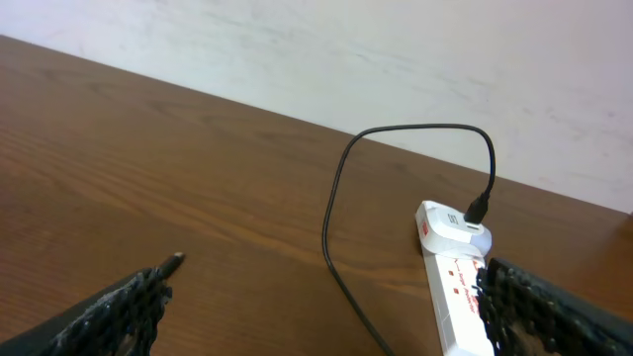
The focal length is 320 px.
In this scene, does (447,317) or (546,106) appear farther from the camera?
(546,106)

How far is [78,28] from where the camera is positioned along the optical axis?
59.9cm

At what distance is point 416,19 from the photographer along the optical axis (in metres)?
0.506

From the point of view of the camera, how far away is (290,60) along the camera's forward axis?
0.566 m

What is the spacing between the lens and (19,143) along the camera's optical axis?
1.220 ft

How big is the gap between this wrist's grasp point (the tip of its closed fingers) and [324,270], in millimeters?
231

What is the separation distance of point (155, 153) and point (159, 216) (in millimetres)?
123

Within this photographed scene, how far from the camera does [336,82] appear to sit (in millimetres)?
573

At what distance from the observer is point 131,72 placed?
0.621 m

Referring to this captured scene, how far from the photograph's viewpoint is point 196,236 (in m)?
0.316

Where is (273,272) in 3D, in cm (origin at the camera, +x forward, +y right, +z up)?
(30.1, -3.8, -9.0)

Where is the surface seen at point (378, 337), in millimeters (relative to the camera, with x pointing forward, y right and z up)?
(267, 54, -135)

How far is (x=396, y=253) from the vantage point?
14.20 inches

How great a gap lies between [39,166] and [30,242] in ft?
0.393

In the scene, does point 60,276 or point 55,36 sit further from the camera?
point 55,36

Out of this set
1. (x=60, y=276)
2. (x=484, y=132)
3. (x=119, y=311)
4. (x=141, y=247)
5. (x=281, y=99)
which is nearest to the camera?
(x=119, y=311)

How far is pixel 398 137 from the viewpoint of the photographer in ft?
2.001

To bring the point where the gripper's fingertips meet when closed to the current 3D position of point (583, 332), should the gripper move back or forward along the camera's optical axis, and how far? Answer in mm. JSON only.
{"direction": "back", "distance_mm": 36}

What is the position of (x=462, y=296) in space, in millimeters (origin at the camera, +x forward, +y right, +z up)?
(295, 138, -111)

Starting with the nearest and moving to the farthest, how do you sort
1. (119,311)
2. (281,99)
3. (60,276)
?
1. (119,311)
2. (60,276)
3. (281,99)

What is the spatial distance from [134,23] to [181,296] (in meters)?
0.538

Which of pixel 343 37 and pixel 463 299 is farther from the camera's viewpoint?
pixel 343 37

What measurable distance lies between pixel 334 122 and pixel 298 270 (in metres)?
0.360

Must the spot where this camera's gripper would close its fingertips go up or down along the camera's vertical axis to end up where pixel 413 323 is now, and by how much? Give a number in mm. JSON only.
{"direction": "down", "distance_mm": 98}

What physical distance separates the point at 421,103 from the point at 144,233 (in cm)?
47.8

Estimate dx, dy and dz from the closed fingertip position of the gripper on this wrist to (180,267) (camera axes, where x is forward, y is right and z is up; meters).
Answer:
(0.188, -0.117, -0.046)

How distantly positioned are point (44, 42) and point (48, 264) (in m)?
0.587
